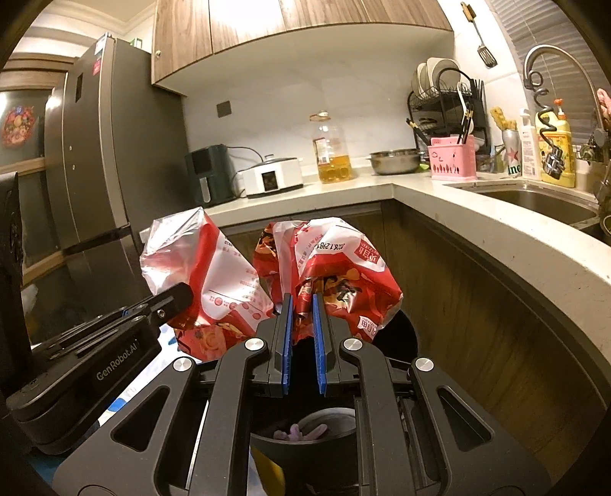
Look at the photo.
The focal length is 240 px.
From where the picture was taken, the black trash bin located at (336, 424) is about 35 cm away.
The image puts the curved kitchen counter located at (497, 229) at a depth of 20 cm.
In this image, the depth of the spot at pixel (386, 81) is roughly 101 cm.
